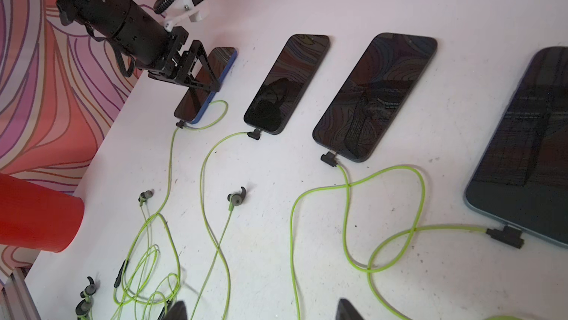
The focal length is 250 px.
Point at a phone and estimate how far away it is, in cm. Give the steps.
Location: (359, 116)
Opposite edges: (335, 152), (409, 35)
Span in the image = √((409 - 335)² + (152 - 35)²) = 138 px
True span ≈ 15.5 cm
Depth = focal length × true span / span in the image = 250 × 15.5 / 138 = 28.1 cm
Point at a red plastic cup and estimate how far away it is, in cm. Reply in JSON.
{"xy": [3, 210], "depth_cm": 40.7}
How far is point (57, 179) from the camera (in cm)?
58.0
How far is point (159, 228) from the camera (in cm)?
38.0
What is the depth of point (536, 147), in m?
0.197
